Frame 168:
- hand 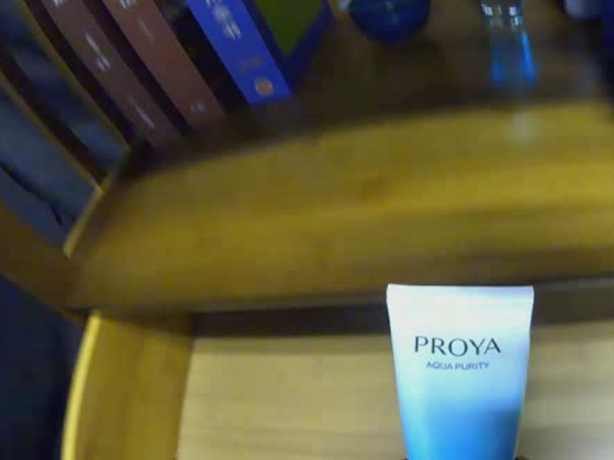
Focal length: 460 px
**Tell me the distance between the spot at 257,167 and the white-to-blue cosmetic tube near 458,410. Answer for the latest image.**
23.7 centimeters

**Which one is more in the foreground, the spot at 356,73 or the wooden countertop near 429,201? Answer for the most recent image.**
the wooden countertop near 429,201

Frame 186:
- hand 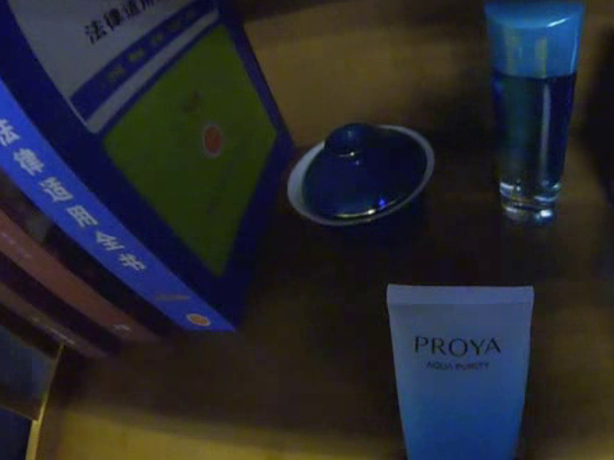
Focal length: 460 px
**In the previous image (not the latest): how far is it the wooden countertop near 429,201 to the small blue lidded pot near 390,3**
21.2 centimeters

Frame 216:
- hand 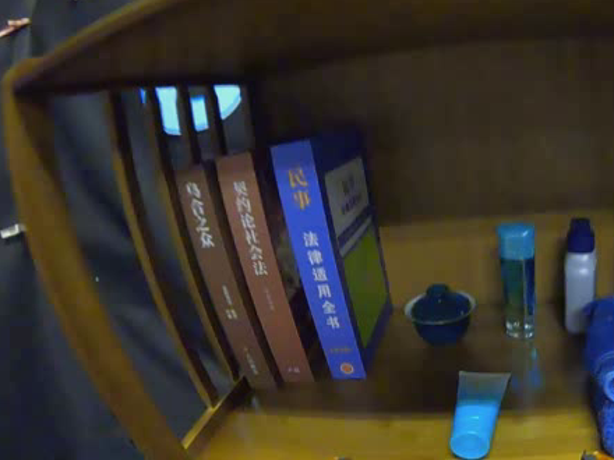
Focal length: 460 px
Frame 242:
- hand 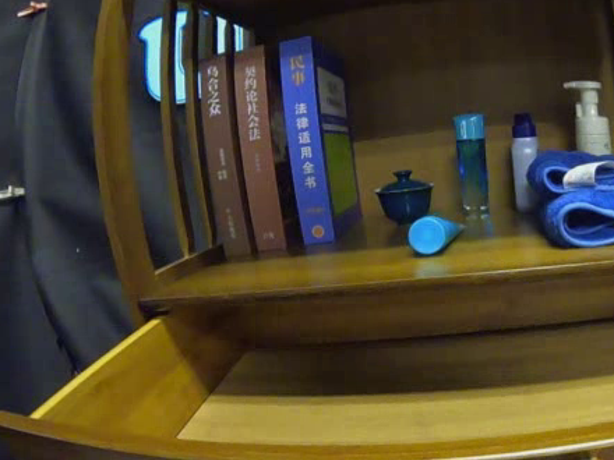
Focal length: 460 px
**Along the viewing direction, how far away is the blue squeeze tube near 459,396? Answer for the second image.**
9.6 centimeters

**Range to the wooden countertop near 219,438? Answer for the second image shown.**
21.9 centimeters

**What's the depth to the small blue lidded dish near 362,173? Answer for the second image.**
23.9 centimeters

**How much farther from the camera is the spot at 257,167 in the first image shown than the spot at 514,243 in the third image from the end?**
6.5 centimeters

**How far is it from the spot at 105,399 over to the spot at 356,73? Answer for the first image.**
32.5 centimeters

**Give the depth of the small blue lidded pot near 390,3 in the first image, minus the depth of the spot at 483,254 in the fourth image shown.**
-4.8 centimeters

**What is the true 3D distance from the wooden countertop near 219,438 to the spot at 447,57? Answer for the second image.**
29.1 centimeters

